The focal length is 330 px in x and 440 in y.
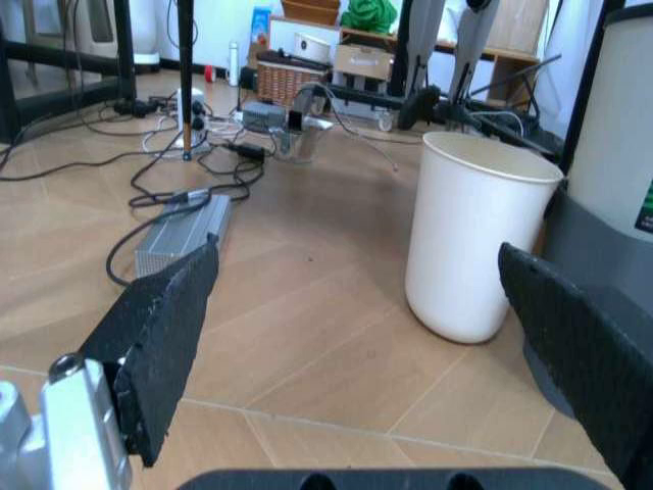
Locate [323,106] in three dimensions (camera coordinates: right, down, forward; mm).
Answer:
(-5, -641, 2046)

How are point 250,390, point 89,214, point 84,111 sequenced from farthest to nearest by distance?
point 84,111
point 89,214
point 250,390

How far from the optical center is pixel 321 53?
2006mm

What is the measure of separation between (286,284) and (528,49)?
2286 millimetres

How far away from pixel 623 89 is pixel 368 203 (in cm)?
69.2

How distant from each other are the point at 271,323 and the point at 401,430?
0.255 m

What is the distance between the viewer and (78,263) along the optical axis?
0.635 meters

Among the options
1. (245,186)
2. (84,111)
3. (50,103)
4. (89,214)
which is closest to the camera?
(89,214)

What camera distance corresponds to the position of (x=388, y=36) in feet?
7.116

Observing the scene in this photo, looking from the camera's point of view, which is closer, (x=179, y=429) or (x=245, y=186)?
(x=179, y=429)

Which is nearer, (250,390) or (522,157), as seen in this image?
(250,390)

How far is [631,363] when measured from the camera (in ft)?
0.237

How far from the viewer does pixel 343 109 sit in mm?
2106

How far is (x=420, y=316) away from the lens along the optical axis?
614 mm

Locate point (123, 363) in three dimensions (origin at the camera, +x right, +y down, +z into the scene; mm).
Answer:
(-41, 18, 66)

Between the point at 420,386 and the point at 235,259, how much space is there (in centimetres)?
42.7

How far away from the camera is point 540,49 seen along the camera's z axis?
2.140 meters

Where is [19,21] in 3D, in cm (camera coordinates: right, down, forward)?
(-187.6, -102.3, 201.0)

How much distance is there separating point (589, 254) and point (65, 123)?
162.5cm

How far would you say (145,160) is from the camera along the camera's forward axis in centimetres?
108.6

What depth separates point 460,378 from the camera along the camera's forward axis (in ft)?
1.778

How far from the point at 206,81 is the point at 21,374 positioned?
2256 mm

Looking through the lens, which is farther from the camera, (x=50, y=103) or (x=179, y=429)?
(x=50, y=103)
